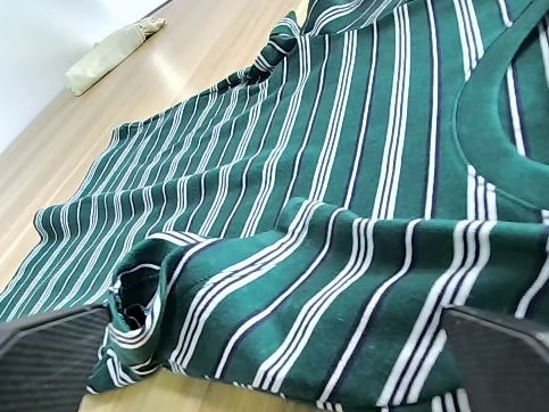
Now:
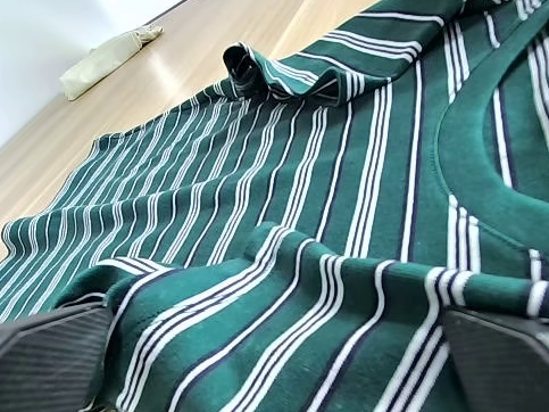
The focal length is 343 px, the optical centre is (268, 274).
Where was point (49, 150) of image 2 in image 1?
[62, 144]
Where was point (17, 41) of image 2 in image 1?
[22, 37]
